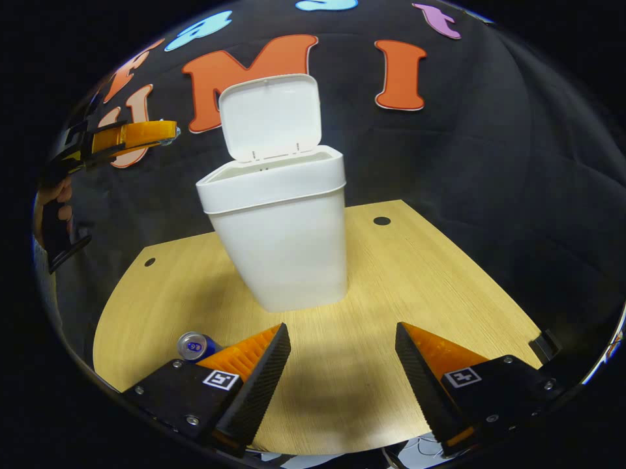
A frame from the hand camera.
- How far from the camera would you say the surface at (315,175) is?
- Approx. 8.8 inches
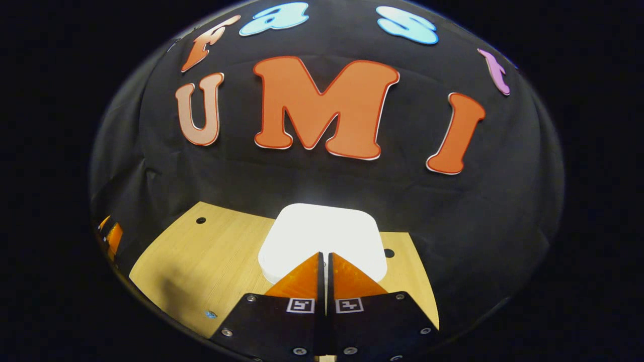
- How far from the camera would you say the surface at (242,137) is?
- Approx. 16.1 inches
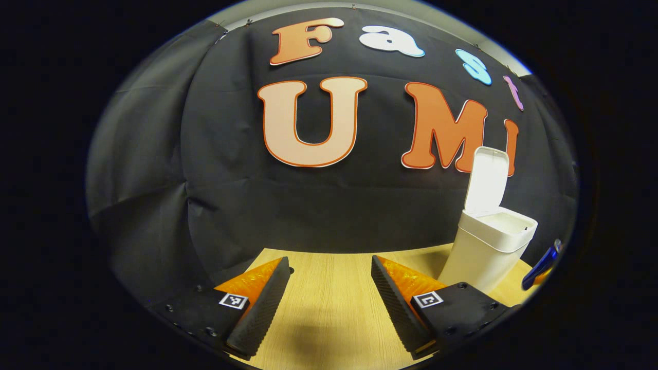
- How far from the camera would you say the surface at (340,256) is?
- Approx. 22.5 inches
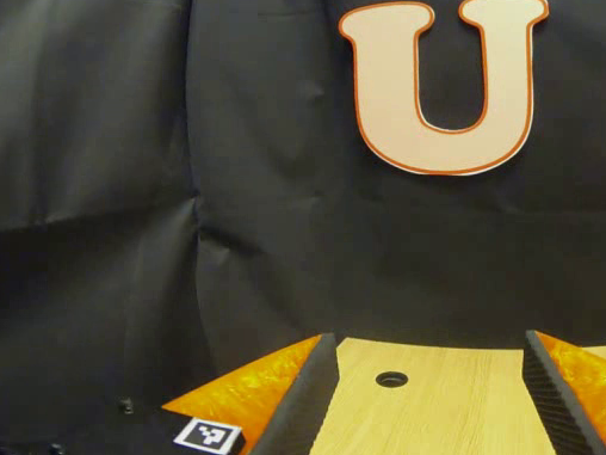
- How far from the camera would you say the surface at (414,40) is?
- Approx. 19.3 inches
